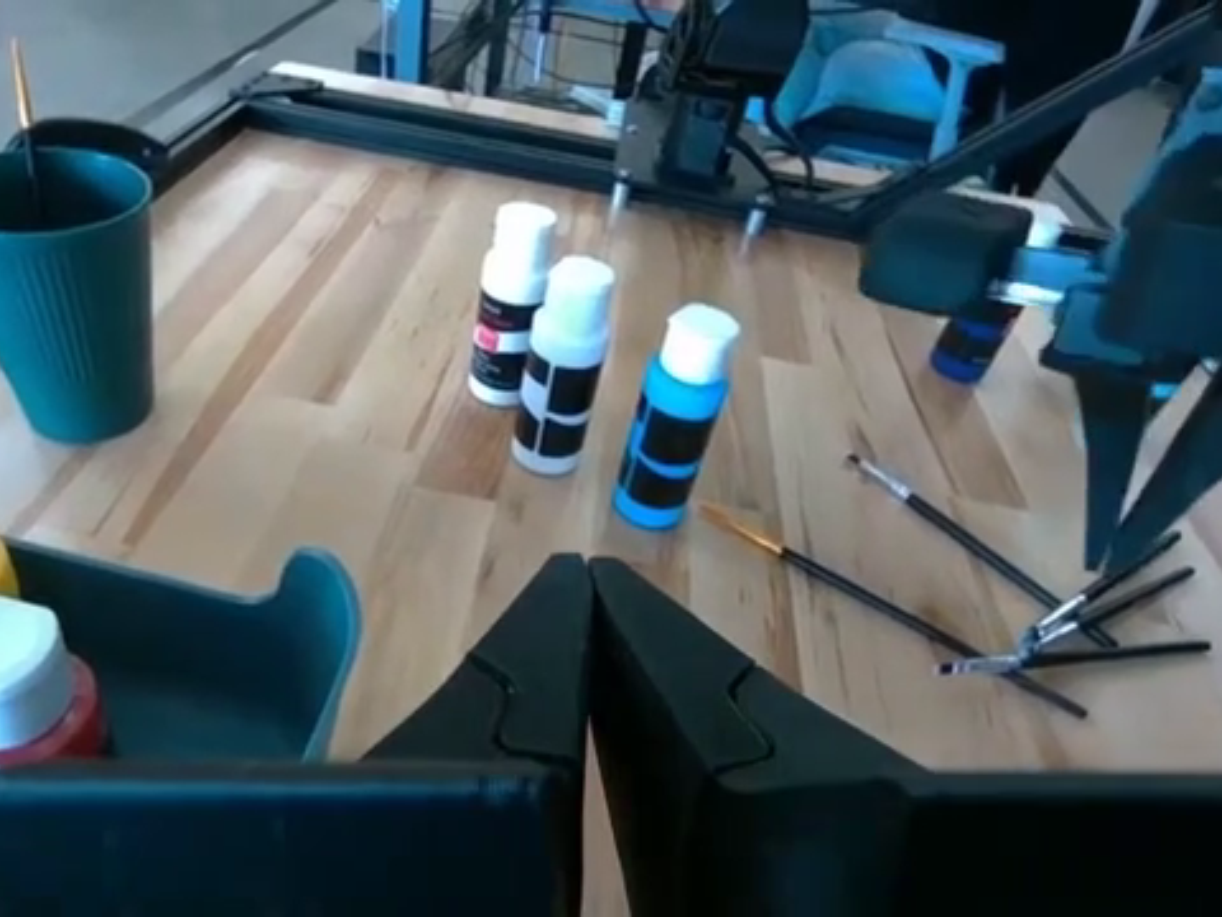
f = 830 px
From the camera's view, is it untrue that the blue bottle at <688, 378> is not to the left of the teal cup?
no

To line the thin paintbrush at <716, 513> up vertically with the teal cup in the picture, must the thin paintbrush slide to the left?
yes

